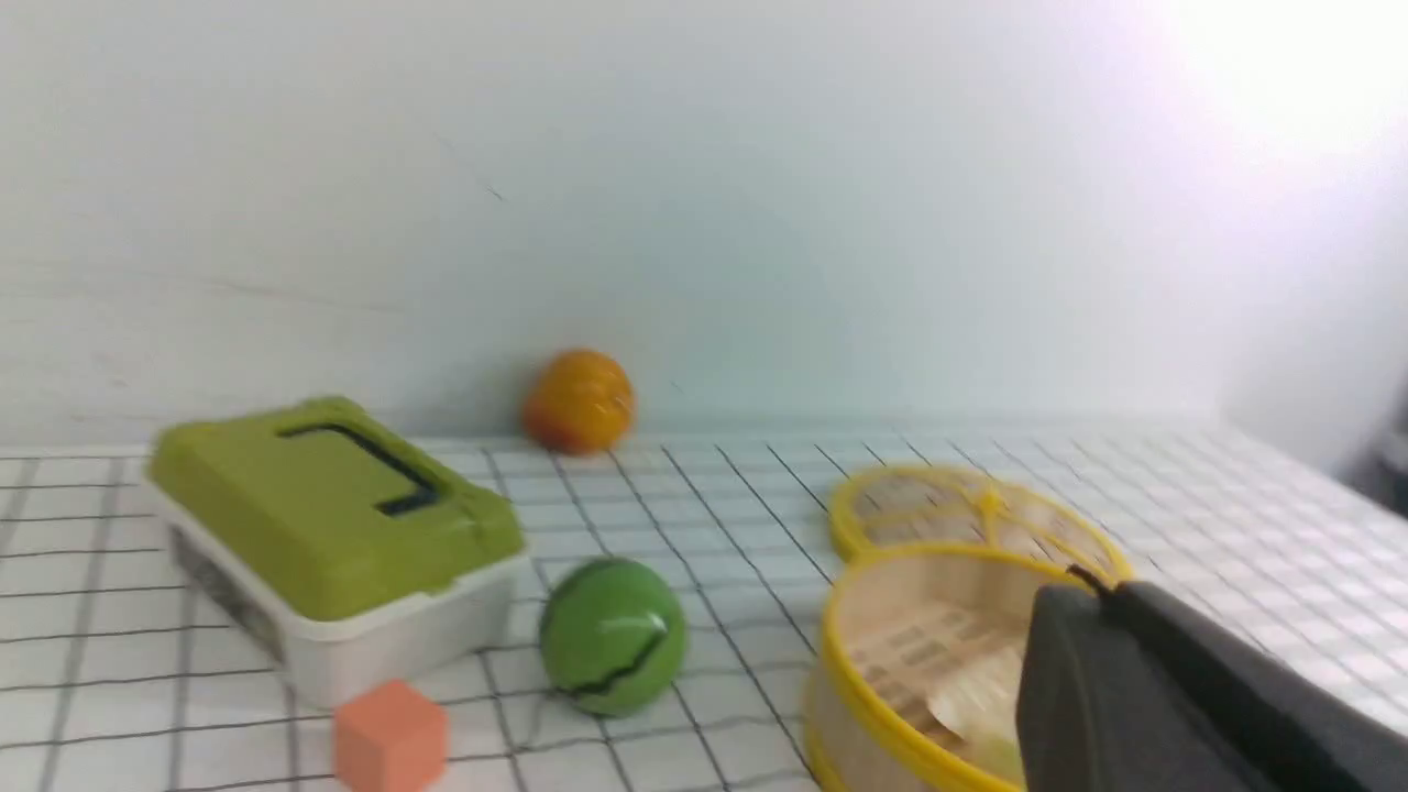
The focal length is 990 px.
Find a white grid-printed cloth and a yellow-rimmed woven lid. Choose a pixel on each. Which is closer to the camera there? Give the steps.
White grid-printed cloth: pixel (149, 707), depth ≈ 45.8 cm
Yellow-rimmed woven lid: pixel (902, 504), depth ≈ 71.8 cm
Compare the depths: 45.8 < 71.8
Answer: white grid-printed cloth
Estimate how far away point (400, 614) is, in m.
0.453
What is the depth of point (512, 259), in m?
0.719
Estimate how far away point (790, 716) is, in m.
0.527
